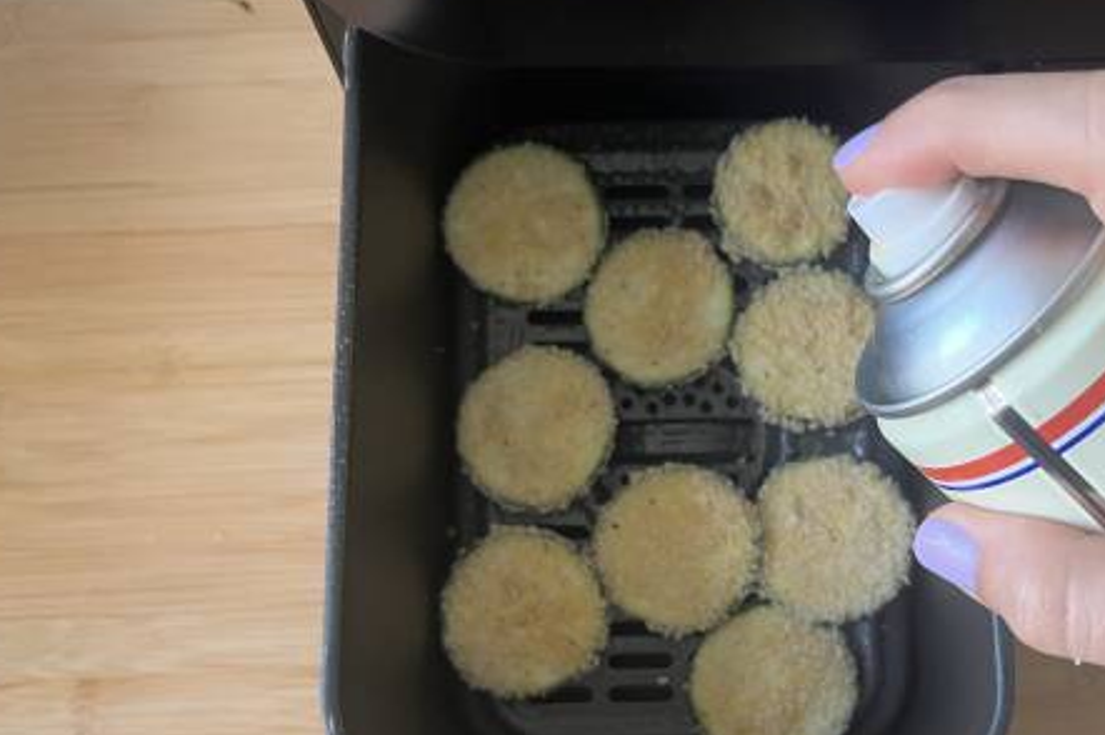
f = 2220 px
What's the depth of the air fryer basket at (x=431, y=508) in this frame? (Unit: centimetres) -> 66
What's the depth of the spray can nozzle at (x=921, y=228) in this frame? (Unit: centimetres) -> 50
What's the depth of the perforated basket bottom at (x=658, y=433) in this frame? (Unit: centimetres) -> 70
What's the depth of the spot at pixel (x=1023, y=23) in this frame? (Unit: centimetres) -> 57
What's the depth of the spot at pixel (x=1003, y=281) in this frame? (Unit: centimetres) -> 49
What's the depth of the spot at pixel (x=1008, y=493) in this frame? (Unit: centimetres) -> 51
